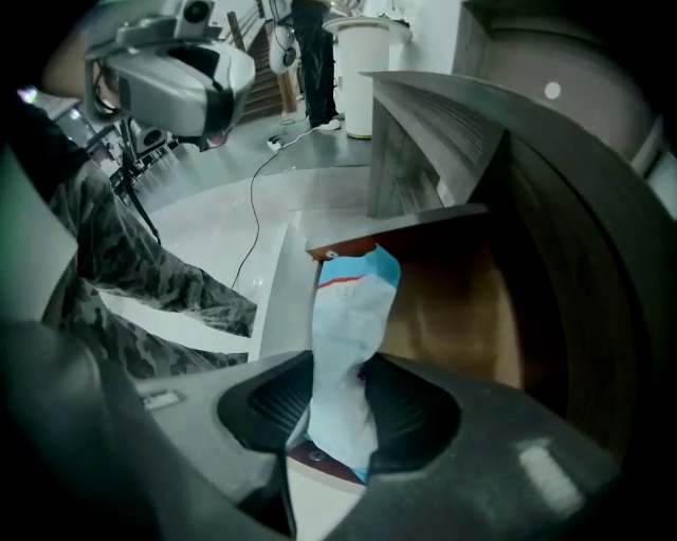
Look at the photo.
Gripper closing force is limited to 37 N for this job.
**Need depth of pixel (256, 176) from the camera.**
Roughly 759 millimetres

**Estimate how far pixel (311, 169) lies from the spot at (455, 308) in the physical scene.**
Roughly 868 millimetres

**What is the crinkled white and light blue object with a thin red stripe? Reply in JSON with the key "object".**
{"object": "packet"}

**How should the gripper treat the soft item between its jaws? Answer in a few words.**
Grip gently, avoid crushing it.

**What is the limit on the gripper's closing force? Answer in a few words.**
37 N

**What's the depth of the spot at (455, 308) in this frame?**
Roughly 119 millimetres

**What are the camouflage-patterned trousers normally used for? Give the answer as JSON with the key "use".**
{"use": "clothing worn on the legs"}

